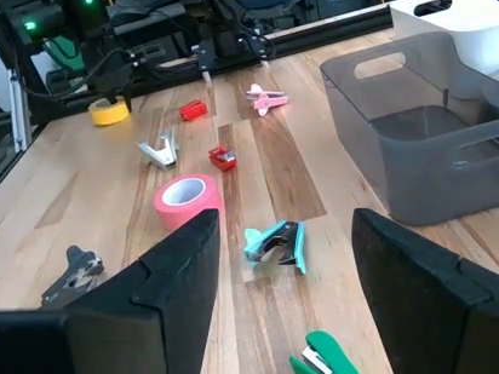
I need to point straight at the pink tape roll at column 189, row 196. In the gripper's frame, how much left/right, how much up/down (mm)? The gripper should go 75 millimetres to the left and 116 millimetres down.
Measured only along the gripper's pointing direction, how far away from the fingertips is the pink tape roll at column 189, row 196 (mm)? That'd be 250 millimetres.
